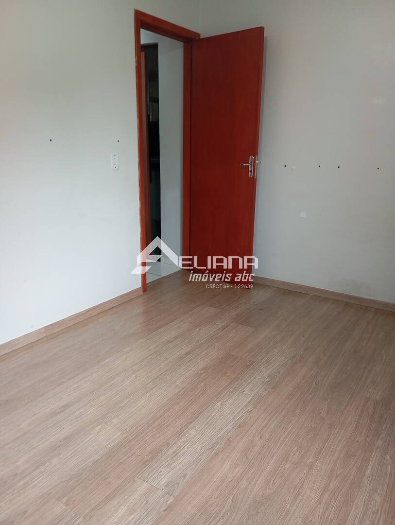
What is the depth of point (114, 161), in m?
3.089
